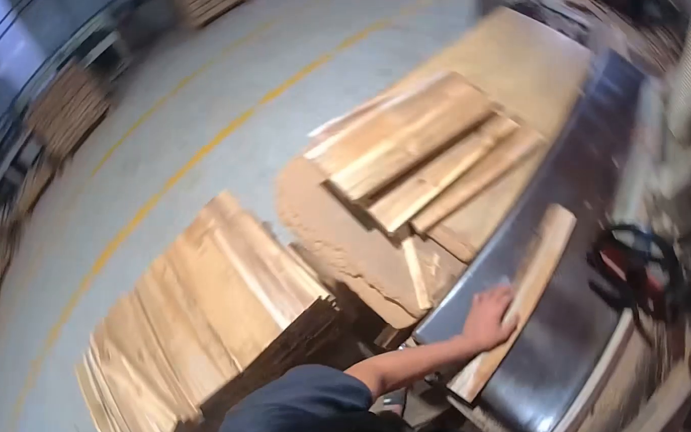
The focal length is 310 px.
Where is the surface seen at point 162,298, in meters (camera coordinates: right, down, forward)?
(-0.616, 0.266, 0.886)

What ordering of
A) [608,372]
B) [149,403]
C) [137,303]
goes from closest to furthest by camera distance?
[608,372], [149,403], [137,303]

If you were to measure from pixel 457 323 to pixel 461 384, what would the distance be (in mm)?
135

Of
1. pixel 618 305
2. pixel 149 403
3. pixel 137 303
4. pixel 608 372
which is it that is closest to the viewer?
pixel 608 372

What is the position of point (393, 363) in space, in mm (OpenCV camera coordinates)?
(75, 228, 443)

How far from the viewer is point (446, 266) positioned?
0.711 metres

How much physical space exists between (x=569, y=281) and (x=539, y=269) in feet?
0.321

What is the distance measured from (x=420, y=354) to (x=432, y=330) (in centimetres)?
16.0

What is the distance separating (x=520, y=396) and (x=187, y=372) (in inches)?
34.48

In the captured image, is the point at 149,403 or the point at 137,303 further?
the point at 137,303

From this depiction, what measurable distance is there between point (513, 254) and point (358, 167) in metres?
0.428

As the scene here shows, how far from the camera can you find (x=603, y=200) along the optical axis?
2.128 feet

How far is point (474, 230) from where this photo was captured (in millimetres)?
734

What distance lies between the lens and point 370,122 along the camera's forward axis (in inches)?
32.53

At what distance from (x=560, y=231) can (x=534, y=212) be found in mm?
91

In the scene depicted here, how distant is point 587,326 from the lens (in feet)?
1.784

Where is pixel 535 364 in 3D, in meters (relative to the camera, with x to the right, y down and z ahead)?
(0.422, 0.320, 0.535)

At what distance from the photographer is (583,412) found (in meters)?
0.430

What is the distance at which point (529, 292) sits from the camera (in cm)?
59.1

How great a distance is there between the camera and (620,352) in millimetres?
463

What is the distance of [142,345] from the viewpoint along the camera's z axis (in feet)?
2.562
